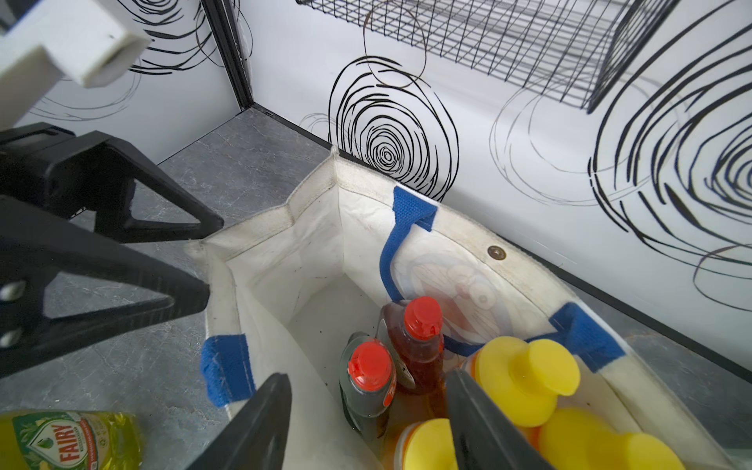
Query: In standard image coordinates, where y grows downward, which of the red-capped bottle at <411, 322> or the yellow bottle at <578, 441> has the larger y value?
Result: the yellow bottle
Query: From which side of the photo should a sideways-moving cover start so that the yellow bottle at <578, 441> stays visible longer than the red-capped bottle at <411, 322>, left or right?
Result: left
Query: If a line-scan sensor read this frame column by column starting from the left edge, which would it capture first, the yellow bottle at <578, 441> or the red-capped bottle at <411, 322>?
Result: the red-capped bottle
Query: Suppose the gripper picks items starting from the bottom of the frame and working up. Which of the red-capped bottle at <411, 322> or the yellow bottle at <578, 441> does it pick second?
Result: the red-capped bottle
